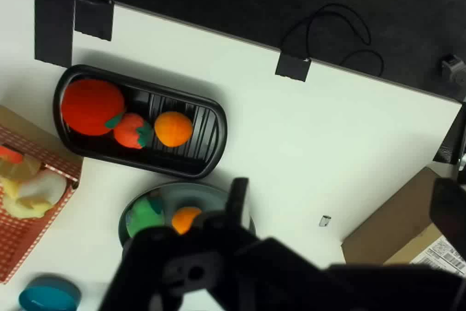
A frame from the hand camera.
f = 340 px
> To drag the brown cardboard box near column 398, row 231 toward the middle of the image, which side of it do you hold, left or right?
left
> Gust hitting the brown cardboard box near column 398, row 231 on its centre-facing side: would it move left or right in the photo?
right
